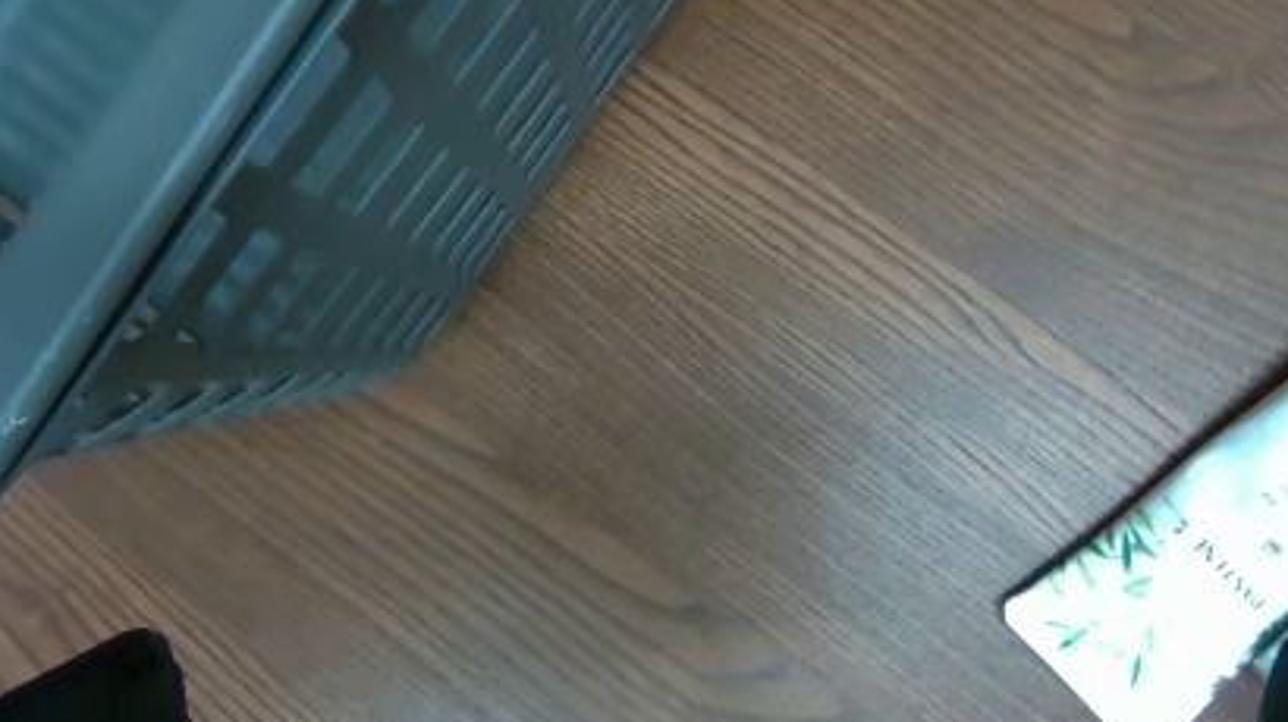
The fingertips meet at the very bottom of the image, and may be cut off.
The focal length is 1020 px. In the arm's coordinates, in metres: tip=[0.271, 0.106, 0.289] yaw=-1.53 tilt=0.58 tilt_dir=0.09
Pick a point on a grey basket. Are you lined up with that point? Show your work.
Grey basket: pixel (146, 114)
Spot straight below the gripper: (724, 513)
Offset right in the picture ~ -0.077 m
Offset up in the picture ~ 0.067 m
Picture right, in the arm's axes = (cos(yaw), sin(yaw)) = (cos(-1.53), sin(-1.53)) = (0.041, -0.999)
Picture up, in the arm's axes = (-sin(yaw), cos(yaw)) = (0.999, 0.041)
Move = offset right * picture right + offset up * picture up = -0.077 * (0.041, -0.999) + 0.067 * (0.999, 0.041) = (0.064, 0.080) m
Target = tip + move = (0.271, 0.106) + (0.064, 0.080) = (0.335, 0.186) m
Length of the move = sqrt(0.064**2 + 0.080**2) = 0.102 m
Lined up (within 0.02 m)? 0.102 >= 0.02, so no
